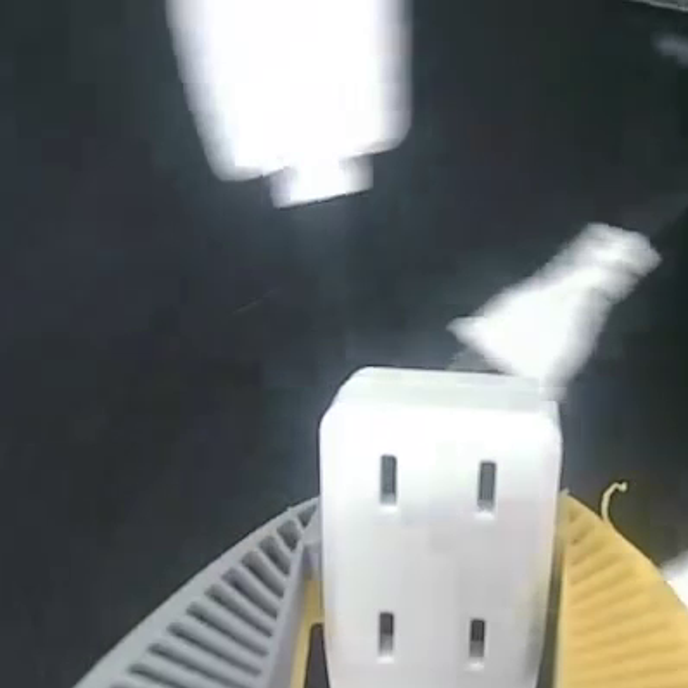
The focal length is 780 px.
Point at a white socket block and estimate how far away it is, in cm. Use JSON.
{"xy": [439, 458], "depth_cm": 10.7}
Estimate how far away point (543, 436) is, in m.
0.105
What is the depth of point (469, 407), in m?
0.107
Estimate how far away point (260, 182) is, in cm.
15.8
